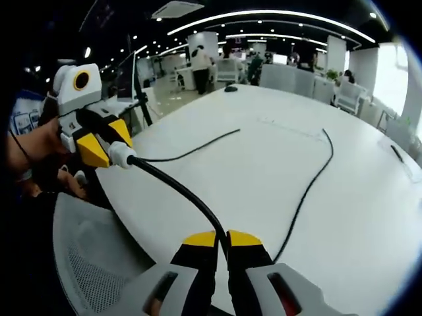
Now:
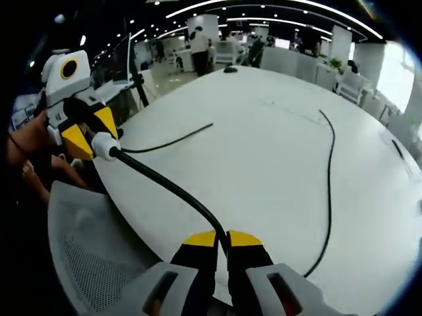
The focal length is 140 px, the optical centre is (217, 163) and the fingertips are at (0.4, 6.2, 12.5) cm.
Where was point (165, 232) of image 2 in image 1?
[168, 242]
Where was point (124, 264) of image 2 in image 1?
[128, 276]
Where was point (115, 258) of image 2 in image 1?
[119, 270]
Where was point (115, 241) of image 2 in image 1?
[119, 256]
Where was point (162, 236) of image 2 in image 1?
[166, 247]
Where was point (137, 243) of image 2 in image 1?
[141, 257]
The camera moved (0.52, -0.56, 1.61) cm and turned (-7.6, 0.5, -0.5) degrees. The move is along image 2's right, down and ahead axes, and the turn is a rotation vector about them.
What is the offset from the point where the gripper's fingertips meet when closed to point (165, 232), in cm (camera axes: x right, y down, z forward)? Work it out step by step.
In image 1: (168, 242)
Lens distortion: too large to triangulate
Estimated depth: about 22.4 cm
Right of the camera: about -9.6 cm
Down from the camera: about 12.7 cm
From the fingertips = (right, down, depth) - fingertips = (-9.6, 12.7, 22.4) - (0.4, 6.2, 12.5) = (-10.0, 6.5, 9.9) cm
Would the fingertips close on that exact spot? no
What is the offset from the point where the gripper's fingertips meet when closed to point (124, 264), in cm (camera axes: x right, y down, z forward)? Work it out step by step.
In image 1: (128, 276)
Lens distortion: too large to triangulate
Estimated depth: about 15.9 cm
Right of the camera: about -16.6 cm
Down from the camera: about 18.3 cm
From the fingertips = (right, down, depth) - fingertips = (-16.6, 18.3, 15.9) - (0.4, 6.2, 12.5) = (-17.0, 12.1, 3.4) cm
Would the fingertips close on that exact spot? no
